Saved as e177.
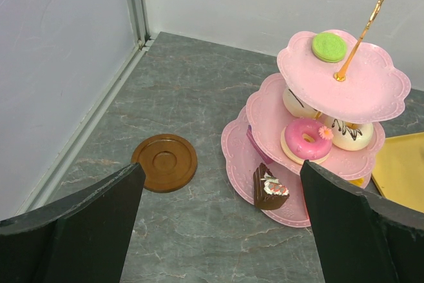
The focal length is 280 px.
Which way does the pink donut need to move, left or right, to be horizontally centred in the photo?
Left
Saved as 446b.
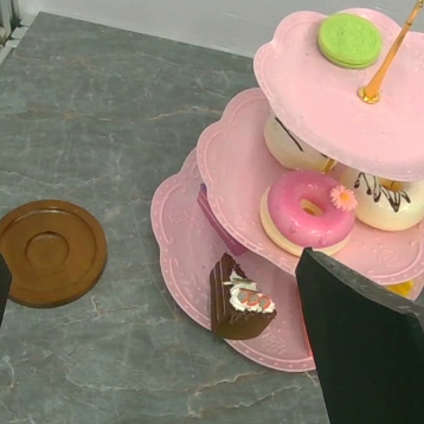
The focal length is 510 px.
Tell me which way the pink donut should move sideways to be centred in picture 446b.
Left
